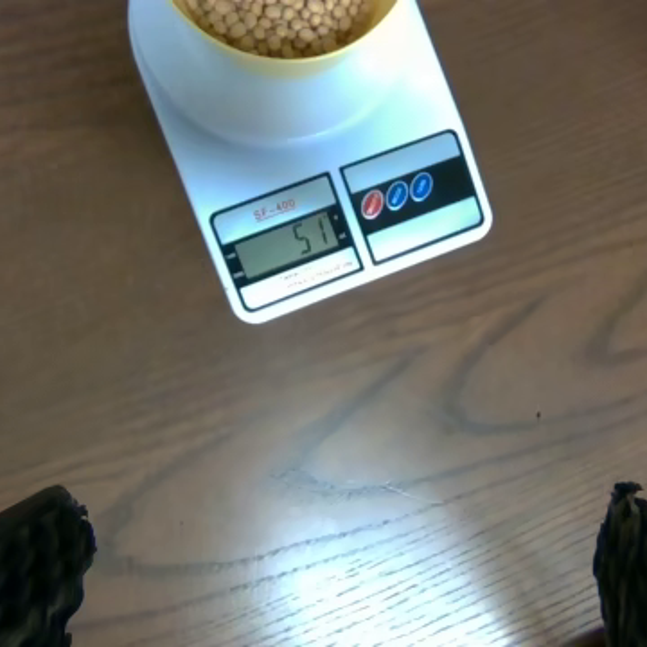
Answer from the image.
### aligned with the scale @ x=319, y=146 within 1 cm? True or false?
false

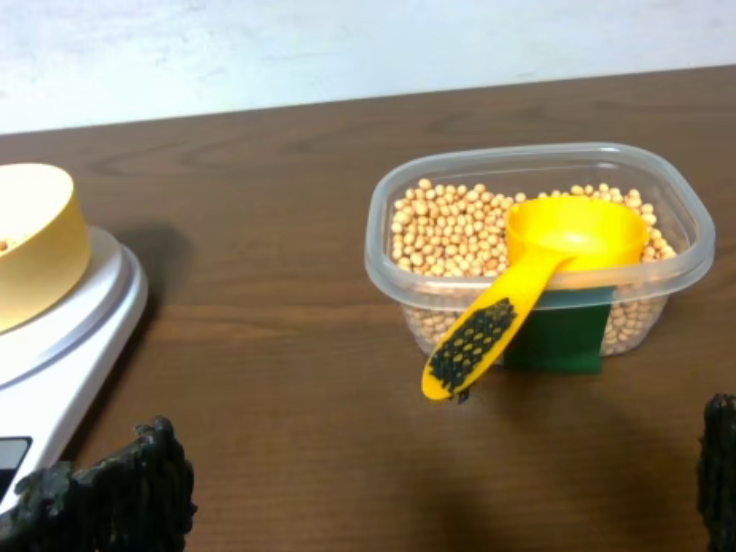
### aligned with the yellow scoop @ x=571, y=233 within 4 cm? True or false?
false

